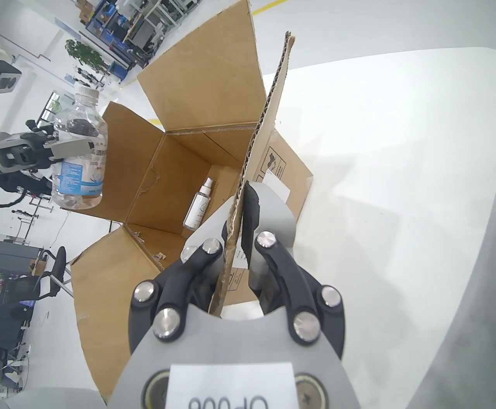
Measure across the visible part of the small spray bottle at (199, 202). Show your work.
Actual size ~ 13.1 cm
Edges: (189, 228), (210, 178)
Size in pixels = sqrt((210 - 189)**2 + (228 - 178)**2) = 54 px
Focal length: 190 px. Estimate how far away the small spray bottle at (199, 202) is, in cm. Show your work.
Depth = focal length * actual size / size in pixels = 190 * 13.1 / 54 = 46.1 cm
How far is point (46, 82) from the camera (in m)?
4.473
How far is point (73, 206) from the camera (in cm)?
27.3
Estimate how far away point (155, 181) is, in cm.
38.5
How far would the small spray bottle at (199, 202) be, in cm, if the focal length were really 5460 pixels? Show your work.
Depth = focal length * actual size / size in pixels = 5460 * 13.1 / 54 = 1324.6 cm
